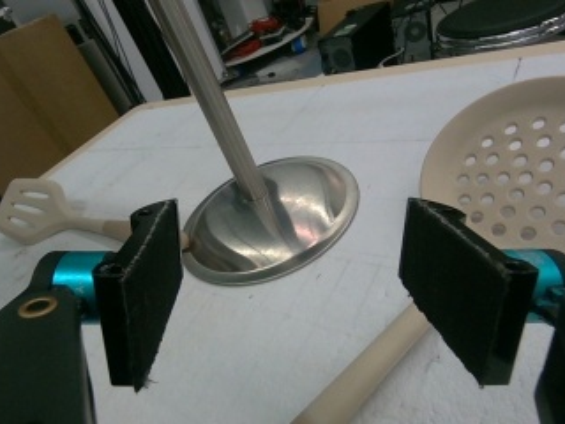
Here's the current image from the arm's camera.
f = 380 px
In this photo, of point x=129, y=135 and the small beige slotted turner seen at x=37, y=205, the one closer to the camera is the small beige slotted turner seen at x=37, y=205.
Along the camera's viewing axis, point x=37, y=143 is 71.0 inches out.
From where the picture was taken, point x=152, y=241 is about 3.2 inches away.
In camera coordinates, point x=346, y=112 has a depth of 15.4 inches.
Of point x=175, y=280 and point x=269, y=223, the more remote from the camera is point x=269, y=223.
